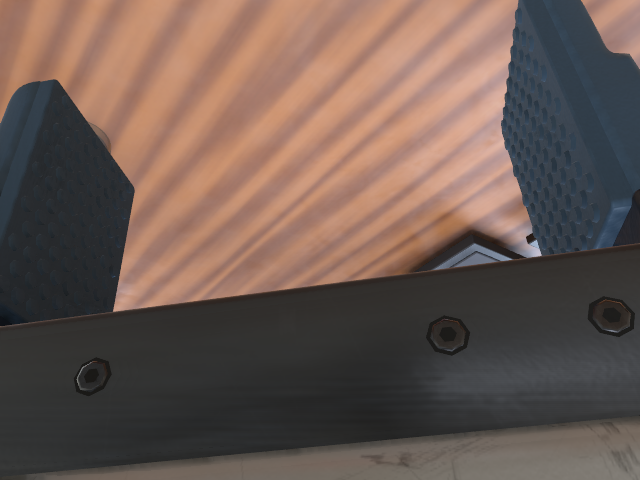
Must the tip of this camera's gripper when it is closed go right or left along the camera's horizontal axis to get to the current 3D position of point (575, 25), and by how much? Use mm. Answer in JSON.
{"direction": "right", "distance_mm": 50}

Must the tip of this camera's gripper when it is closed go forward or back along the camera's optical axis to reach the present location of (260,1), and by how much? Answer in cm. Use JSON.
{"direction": "forward", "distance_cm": 30.0}

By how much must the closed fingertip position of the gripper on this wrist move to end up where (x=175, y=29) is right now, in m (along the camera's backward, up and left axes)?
(-0.316, 0.137, 0.110)

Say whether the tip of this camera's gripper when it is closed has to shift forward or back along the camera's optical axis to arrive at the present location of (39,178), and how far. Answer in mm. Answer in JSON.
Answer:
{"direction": "back", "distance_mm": 21}

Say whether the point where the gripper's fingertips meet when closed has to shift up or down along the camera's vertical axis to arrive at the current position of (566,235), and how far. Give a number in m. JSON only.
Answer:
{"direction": "down", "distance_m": 0.030}

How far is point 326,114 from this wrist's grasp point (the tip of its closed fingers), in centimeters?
40.9

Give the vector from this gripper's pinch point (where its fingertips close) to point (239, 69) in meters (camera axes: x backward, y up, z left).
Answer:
(-0.352, 0.116, 0.064)

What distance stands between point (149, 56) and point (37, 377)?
442 mm

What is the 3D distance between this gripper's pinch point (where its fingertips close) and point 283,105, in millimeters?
400

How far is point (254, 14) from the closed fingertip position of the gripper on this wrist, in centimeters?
34.5

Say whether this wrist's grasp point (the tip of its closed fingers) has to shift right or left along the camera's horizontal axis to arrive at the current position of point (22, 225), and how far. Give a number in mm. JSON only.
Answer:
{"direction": "left", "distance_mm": 48}

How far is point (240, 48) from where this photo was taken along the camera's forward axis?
18.18 inches

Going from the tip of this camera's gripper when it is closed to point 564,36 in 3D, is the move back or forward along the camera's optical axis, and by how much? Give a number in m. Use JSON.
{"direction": "back", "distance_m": 0.031}

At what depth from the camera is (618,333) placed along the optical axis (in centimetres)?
6.0

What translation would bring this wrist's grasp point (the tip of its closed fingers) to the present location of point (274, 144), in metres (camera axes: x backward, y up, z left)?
(-0.429, 0.065, 0.040)

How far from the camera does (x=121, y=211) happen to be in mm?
138

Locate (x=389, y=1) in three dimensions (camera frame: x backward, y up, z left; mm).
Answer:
(-433, 186, -54)

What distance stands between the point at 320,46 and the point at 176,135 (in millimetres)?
170

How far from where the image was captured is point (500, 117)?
0.542 meters

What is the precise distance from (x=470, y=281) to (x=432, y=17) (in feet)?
1.405
